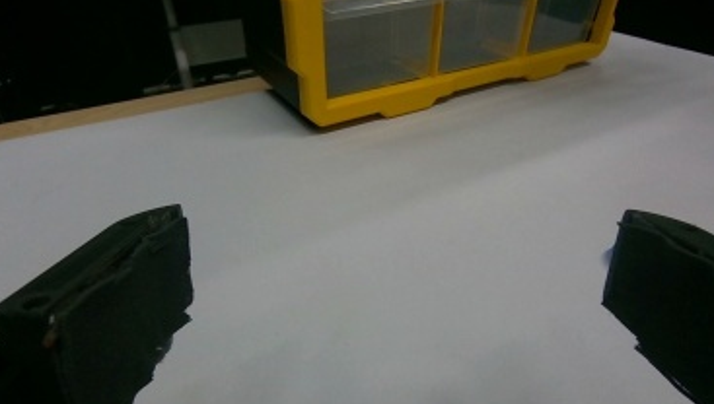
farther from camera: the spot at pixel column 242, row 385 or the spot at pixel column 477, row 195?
The spot at pixel column 477, row 195.
